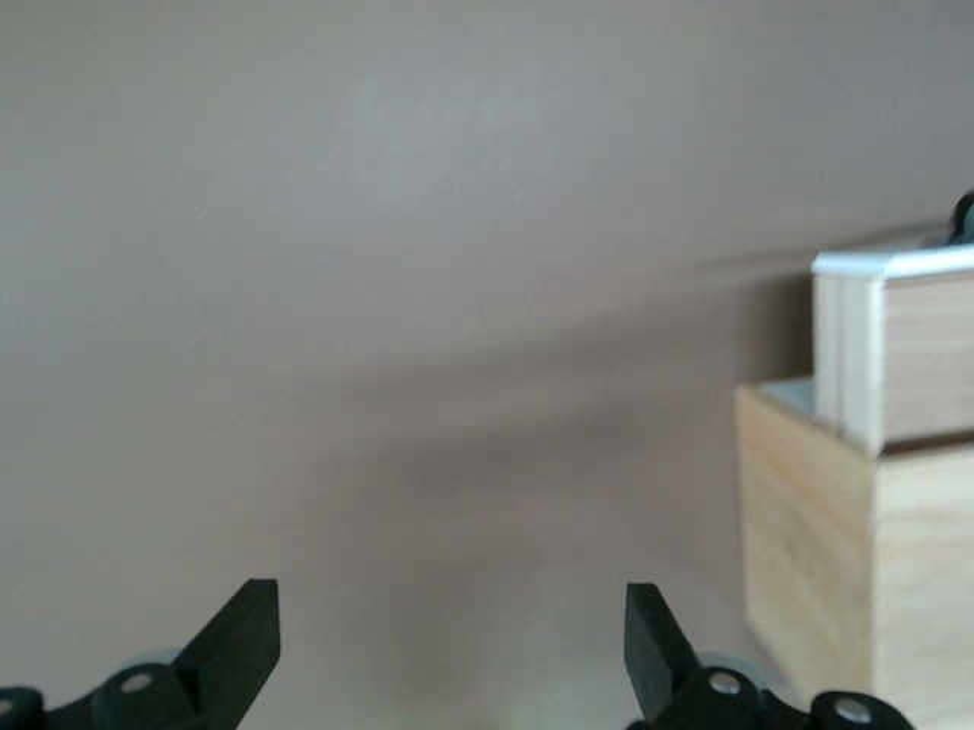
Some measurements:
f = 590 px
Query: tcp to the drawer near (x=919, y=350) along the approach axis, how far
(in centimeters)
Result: 23.6
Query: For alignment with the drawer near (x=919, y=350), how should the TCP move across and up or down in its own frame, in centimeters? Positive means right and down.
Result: (29.9, -5.6)
